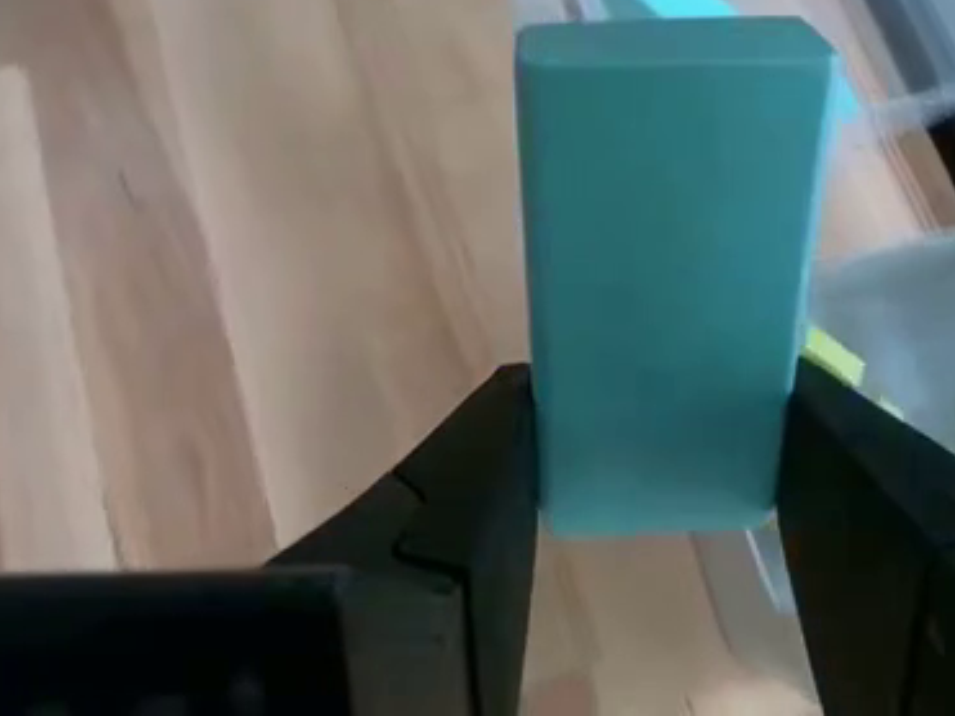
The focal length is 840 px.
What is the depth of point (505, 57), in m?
0.342
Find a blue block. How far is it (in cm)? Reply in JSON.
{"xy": [670, 266], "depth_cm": 8.5}
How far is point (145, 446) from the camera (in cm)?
25.6
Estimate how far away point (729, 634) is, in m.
0.291
